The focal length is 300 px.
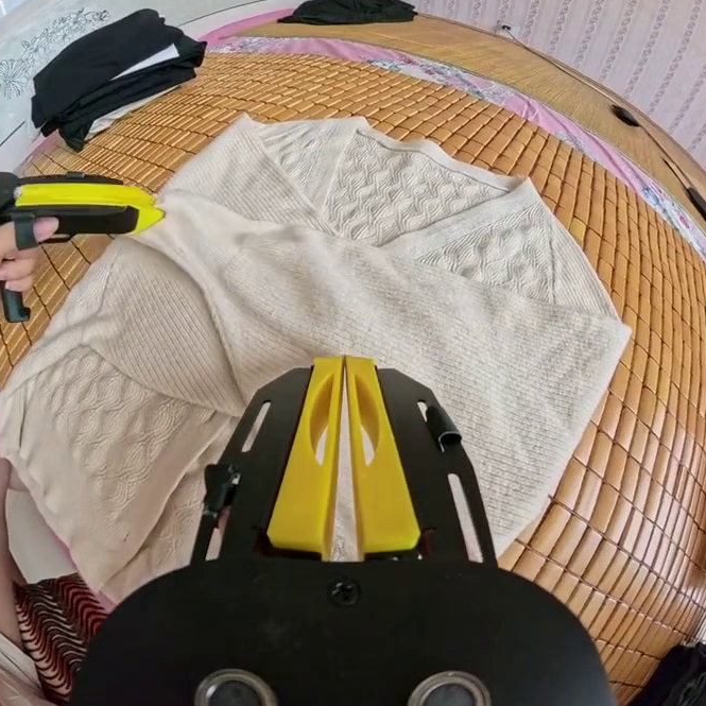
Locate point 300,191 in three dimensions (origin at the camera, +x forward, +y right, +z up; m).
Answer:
(0.270, -0.051, 0.161)

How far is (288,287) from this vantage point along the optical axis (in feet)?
0.744

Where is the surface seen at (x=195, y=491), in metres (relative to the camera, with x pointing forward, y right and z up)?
(0.166, -0.103, -0.090)

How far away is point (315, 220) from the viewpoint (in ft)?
0.848

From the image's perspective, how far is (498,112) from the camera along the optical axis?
37.6 centimetres

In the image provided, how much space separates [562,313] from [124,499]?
379 mm

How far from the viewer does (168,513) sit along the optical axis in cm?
15.8

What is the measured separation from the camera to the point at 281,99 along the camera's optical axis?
0.365 metres

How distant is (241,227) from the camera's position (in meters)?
0.250

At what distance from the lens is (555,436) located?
183mm

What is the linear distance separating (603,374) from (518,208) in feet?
0.614

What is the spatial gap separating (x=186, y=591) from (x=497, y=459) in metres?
0.189

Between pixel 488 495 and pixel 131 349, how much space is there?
11.23 inches

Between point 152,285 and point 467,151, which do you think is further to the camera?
point 467,151

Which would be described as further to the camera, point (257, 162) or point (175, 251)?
point (257, 162)

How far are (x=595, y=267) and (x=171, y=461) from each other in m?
0.432

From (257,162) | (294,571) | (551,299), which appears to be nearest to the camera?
(294,571)

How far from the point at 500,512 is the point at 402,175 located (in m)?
0.315

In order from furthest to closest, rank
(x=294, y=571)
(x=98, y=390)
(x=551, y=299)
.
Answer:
(x=551, y=299) > (x=98, y=390) > (x=294, y=571)

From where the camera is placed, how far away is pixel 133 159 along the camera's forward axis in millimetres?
320

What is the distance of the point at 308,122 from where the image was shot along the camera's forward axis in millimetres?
322

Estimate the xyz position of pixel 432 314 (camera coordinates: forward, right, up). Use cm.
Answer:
(21.8, 6.0, 2.9)
